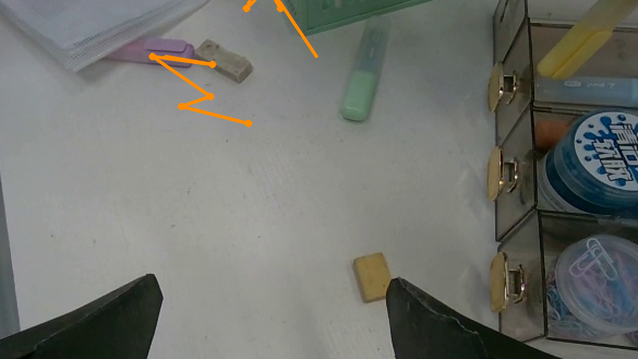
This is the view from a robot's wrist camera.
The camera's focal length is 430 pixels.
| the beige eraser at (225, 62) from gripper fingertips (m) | 0.31 |
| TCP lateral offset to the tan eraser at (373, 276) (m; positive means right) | 0.07 |
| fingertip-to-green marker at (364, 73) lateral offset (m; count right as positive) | 0.07 |
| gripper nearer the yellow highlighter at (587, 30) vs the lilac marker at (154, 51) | yellow highlighter |
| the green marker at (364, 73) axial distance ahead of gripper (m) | 0.27 |
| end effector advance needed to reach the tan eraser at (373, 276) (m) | 0.09 |
